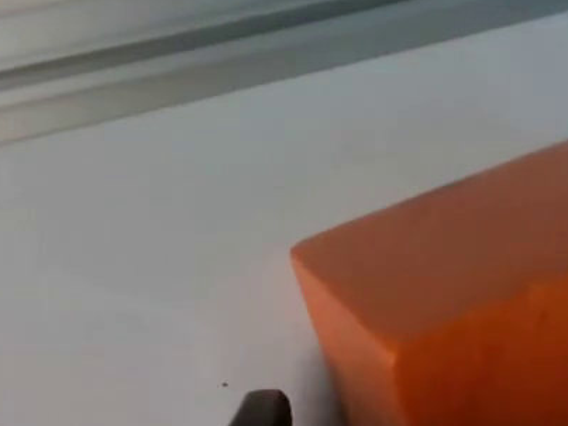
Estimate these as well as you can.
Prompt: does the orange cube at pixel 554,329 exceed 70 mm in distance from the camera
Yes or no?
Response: yes

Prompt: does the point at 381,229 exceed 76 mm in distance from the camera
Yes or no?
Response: yes

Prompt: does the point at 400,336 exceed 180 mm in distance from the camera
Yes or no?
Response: no

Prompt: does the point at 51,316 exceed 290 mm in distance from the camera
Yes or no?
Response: no

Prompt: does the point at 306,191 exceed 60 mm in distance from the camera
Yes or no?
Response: yes

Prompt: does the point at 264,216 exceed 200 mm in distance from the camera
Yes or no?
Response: no

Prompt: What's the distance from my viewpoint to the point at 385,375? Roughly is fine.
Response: about 89 mm

